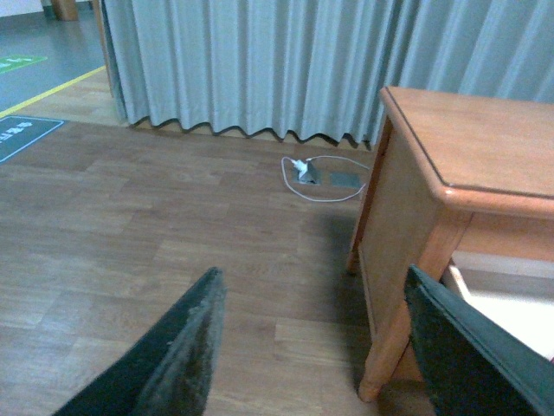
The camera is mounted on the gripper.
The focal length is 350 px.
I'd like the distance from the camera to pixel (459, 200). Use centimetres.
37.6 cm
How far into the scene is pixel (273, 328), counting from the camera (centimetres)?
84.0 cm
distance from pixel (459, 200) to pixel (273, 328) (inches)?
23.2 in
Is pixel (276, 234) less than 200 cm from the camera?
Yep
